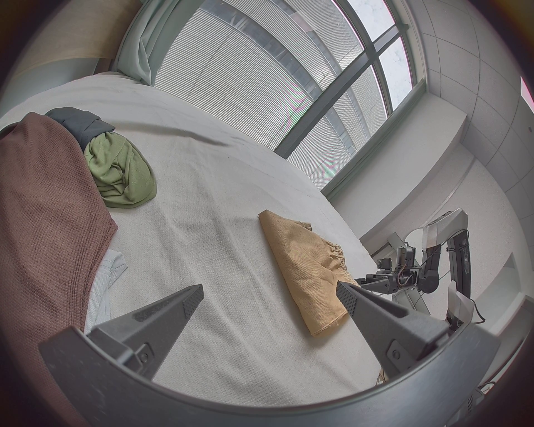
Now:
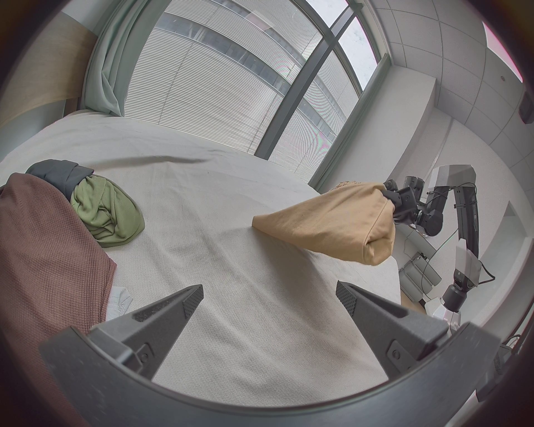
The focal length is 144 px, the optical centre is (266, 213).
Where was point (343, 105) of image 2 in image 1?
[369, 121]
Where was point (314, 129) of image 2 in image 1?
[336, 140]
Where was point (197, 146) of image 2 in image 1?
[221, 130]
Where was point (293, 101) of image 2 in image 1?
[321, 108]
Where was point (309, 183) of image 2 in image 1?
[322, 191]
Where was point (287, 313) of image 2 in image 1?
[284, 315]
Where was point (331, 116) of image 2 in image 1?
[356, 130]
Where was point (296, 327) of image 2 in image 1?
[290, 331]
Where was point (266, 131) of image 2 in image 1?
[291, 131]
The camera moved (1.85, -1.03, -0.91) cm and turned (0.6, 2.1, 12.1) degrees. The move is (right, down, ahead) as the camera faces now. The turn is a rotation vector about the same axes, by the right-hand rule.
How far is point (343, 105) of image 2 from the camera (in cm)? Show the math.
Match in image 1: (369, 121)
Lens distortion: too large to triangulate
Depth ≈ 147.7 cm
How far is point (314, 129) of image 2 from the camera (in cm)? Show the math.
Match in image 1: (336, 140)
Lens distortion: too large to triangulate
Depth ≈ 153.8 cm
